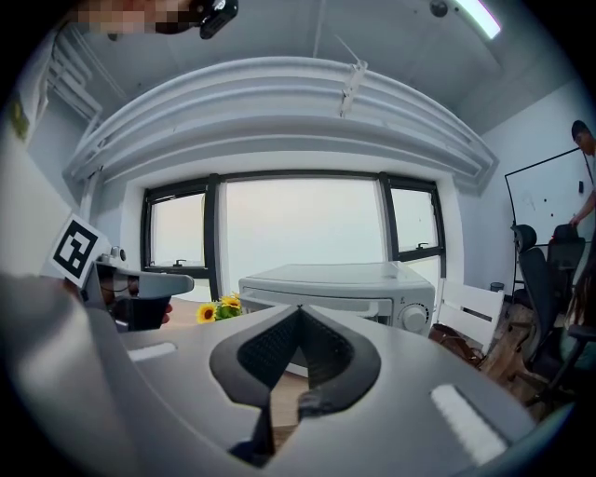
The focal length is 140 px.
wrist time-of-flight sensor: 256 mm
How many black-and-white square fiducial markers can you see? Just one.
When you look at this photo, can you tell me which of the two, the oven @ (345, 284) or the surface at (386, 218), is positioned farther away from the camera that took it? The surface at (386, 218) lies farther out.
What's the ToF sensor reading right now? The wrist time-of-flight sensor reads 256 mm.
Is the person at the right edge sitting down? No, they look to be standing behind a chair.
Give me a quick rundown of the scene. The gripper's dark jaws are in the foreground, facing a white appliance with a round knob and some yellow flowers. Behind that is a wide dark-framed window with pale pipes running above it. On the right there are office chairs, a whiteboard and a person.
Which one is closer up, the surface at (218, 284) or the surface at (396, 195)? I'd say the surface at (218, 284).
